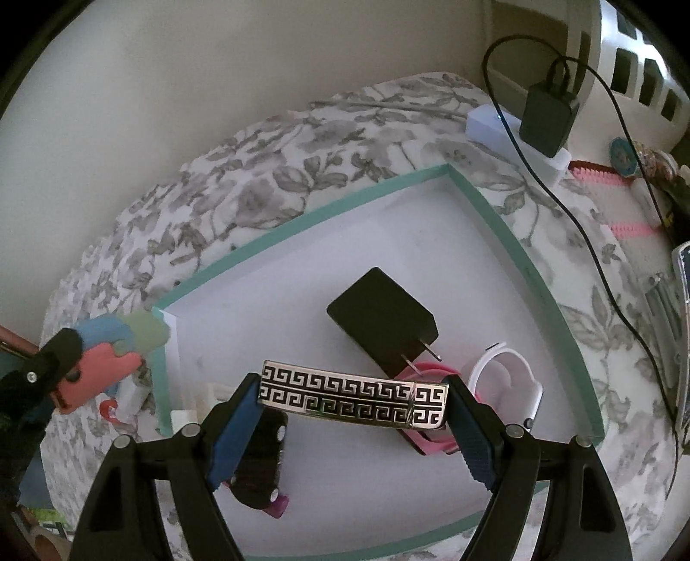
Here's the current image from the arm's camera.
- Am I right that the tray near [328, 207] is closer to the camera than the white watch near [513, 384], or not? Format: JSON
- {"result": false}
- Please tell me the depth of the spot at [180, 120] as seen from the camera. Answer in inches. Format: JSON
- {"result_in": 12.0}
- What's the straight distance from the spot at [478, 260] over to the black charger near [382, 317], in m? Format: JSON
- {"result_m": 0.093}
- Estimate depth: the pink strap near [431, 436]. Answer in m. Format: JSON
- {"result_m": 0.134}
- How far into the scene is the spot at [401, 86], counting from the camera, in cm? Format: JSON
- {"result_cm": 29.5}
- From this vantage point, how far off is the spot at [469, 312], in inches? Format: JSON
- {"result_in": 6.5}
